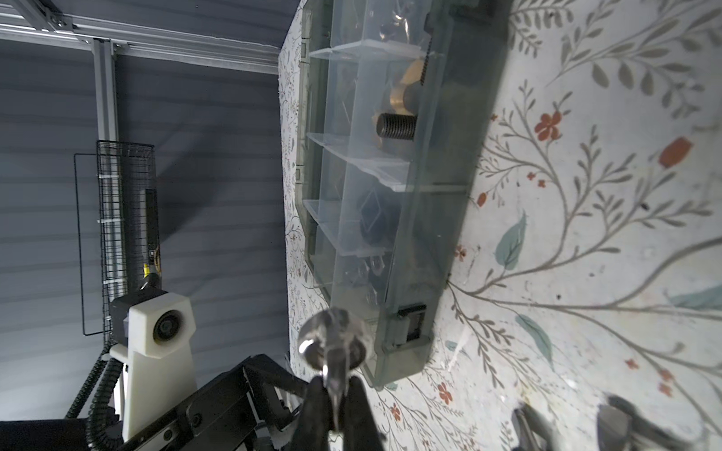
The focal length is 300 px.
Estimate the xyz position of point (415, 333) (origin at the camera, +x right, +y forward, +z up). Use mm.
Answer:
(39, 226, -74)

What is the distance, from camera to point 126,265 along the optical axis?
0.625 metres

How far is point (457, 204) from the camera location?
0.195 meters

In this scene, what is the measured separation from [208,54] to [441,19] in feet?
2.410

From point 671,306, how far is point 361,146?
17.0 cm

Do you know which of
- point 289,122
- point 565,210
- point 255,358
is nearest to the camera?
point 565,210

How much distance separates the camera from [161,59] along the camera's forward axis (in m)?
0.659

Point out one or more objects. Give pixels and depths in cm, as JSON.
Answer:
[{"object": "silver nut", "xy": [335, 340], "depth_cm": 8.5}]

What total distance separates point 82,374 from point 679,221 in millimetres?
935

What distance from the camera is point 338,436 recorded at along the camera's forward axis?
0.069 meters

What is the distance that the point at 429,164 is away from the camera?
0.170 meters

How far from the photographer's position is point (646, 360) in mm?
125

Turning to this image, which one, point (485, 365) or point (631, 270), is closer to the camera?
point (631, 270)

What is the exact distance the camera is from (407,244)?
0.185 m

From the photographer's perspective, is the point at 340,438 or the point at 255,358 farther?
the point at 255,358

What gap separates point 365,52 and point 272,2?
51.8 cm

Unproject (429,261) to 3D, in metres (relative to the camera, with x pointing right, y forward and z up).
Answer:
(0.043, 0.201, -0.022)

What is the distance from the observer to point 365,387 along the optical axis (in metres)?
0.355
